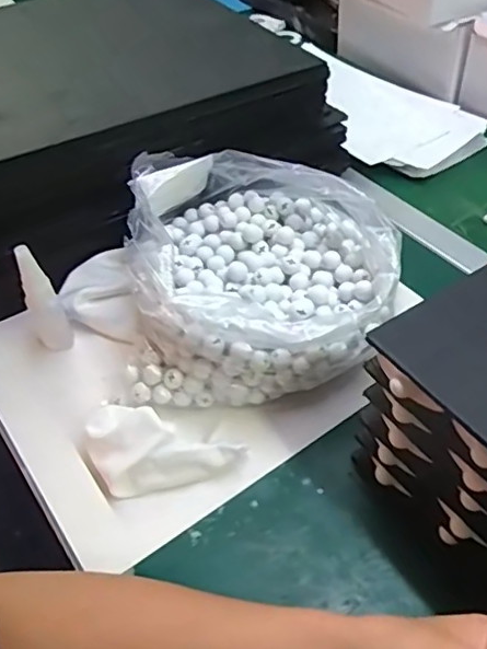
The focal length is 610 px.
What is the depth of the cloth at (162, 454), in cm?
46.6
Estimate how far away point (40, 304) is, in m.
0.510
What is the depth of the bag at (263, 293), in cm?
53.3
